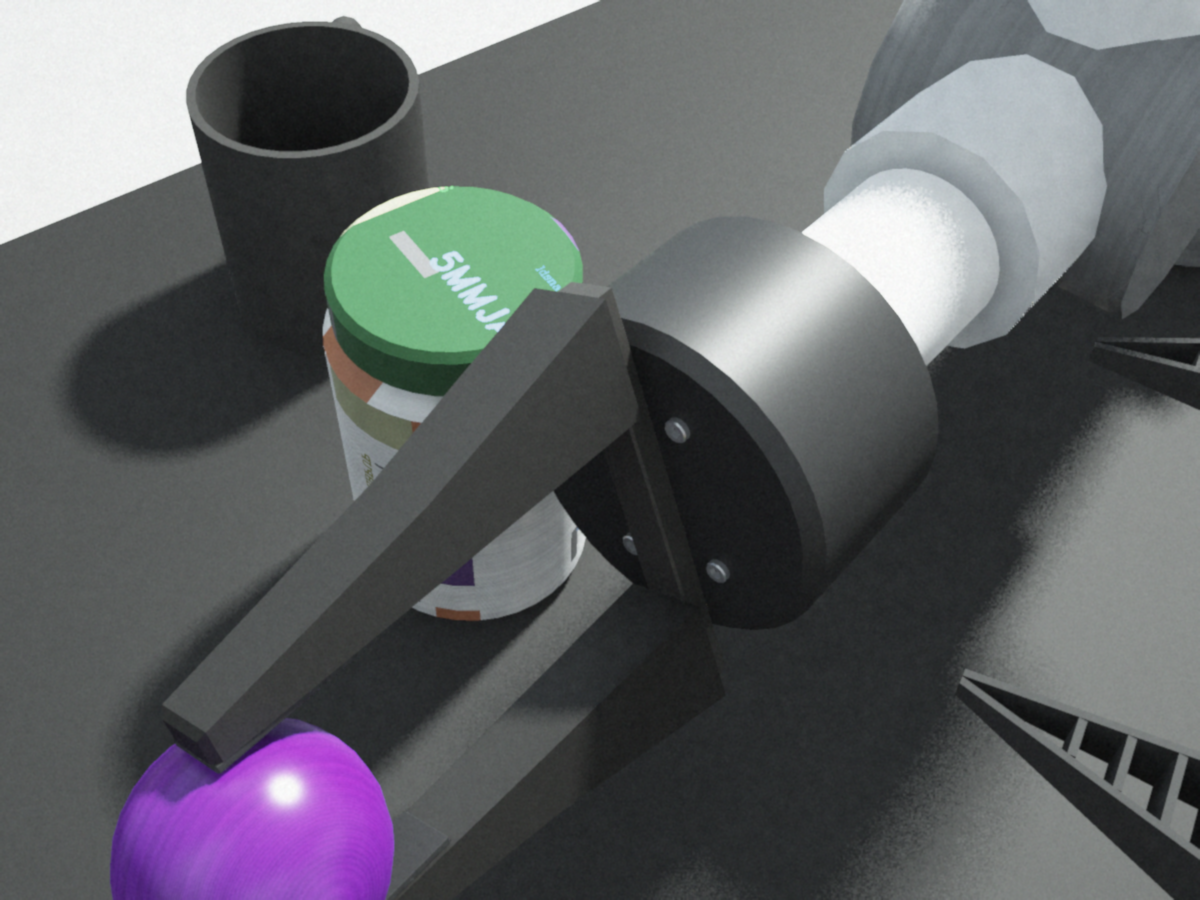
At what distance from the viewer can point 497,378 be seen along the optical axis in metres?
0.22

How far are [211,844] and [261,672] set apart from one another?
2.5 centimetres

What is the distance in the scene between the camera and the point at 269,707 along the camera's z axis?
0.19 meters

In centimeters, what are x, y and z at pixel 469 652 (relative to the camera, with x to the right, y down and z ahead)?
(-3.7, 5.8, 37.6)

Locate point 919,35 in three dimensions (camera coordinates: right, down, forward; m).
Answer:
(0.081, -0.105, 0.333)

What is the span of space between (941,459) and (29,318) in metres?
0.31

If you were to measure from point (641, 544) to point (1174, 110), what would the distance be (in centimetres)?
16.5

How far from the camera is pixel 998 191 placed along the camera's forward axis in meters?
0.29

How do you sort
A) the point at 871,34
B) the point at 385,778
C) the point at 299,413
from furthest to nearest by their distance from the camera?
the point at 871,34
the point at 299,413
the point at 385,778

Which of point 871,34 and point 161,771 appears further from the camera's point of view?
point 871,34

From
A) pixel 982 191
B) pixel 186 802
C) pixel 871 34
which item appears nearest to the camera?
pixel 186 802

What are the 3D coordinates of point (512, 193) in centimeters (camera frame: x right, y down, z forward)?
(-3.4, -9.9, 50.6)

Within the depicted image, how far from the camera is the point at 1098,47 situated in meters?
0.32

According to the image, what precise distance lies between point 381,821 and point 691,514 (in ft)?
0.29

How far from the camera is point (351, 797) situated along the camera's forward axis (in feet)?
0.65

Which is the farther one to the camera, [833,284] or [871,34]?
[871,34]

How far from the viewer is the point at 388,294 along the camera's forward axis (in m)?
0.31

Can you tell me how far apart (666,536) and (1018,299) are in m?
0.11

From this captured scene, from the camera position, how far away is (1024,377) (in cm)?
45.1

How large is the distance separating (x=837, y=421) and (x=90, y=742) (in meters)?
0.23

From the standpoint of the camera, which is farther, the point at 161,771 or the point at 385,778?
the point at 385,778

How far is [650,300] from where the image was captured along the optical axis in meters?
0.24

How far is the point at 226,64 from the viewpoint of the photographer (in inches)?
16.56
